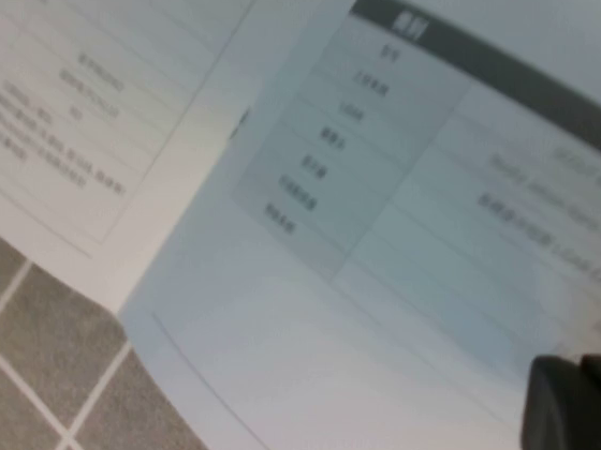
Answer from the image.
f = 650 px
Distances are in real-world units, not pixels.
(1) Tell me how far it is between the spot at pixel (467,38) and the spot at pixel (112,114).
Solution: Close to 99 mm.
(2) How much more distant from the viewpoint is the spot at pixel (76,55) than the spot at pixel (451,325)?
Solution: The spot at pixel (76,55) sits 39 mm further back.
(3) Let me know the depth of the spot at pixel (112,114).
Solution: About 187 mm.
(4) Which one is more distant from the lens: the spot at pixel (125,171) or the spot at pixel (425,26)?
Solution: The spot at pixel (125,171) is the farther one.
